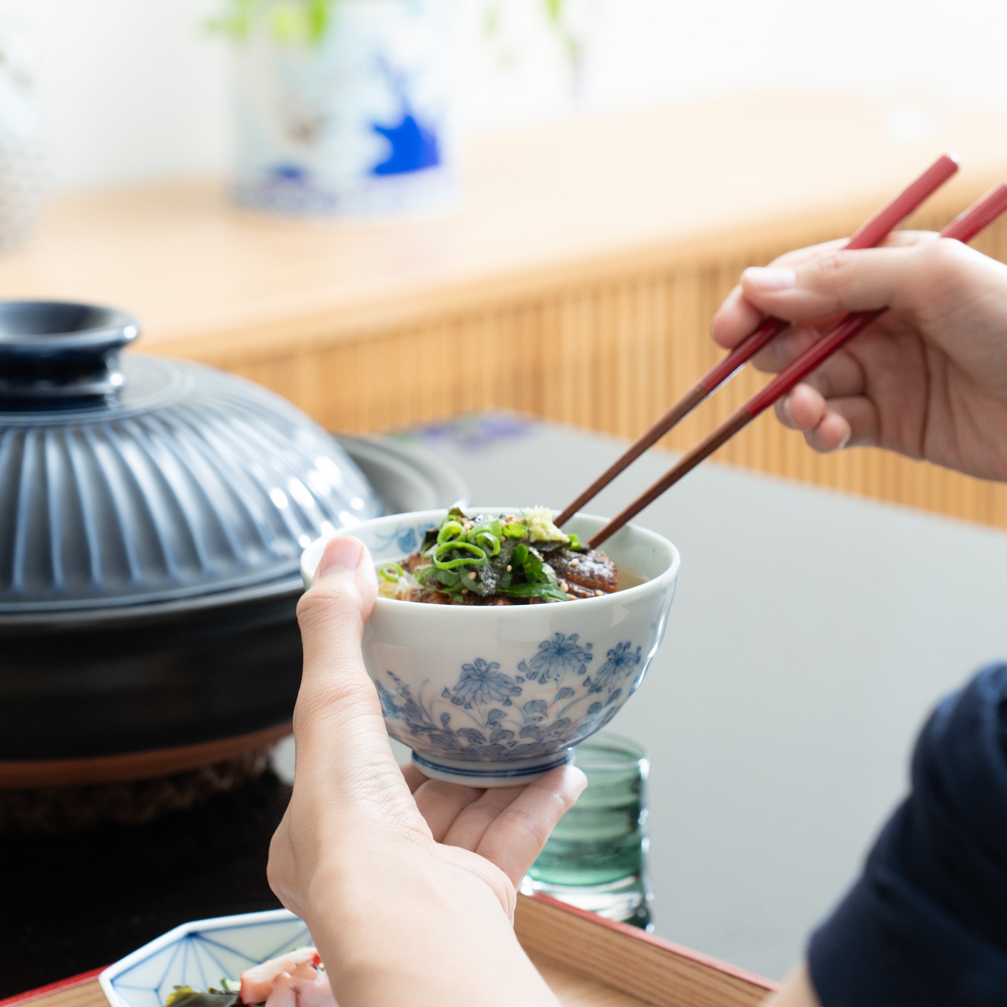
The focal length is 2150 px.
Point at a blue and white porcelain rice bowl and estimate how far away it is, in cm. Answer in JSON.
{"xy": [509, 657], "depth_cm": 62.7}
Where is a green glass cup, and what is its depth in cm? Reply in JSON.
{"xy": [602, 837], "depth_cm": 77.0}
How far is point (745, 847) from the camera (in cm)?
81.5
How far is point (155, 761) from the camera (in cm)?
76.9
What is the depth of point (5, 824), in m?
0.799
